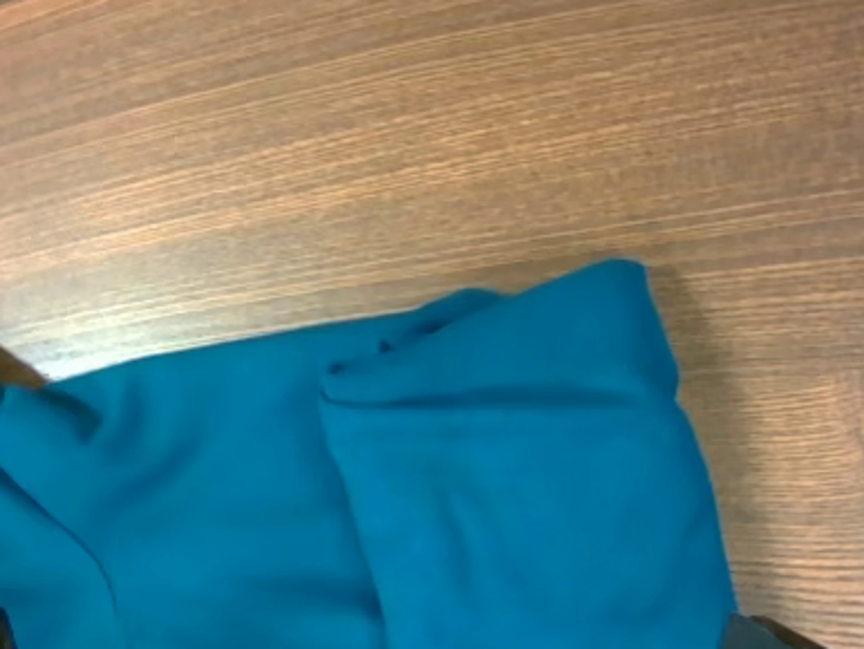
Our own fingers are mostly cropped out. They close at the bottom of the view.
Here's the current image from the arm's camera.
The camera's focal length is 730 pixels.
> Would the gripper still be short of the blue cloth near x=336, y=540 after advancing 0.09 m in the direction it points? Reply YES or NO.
YES.
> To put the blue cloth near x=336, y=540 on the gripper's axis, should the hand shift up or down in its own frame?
Down.
